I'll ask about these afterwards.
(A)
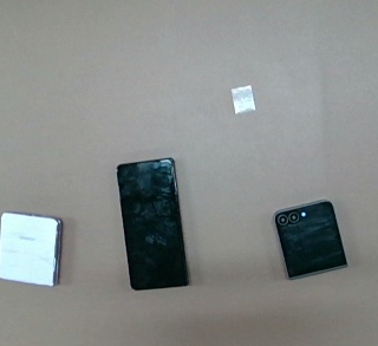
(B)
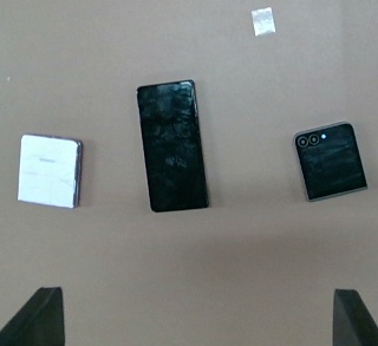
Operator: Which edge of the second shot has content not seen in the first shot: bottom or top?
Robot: bottom
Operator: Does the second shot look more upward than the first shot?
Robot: no
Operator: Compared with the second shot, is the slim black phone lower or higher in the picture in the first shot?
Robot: lower
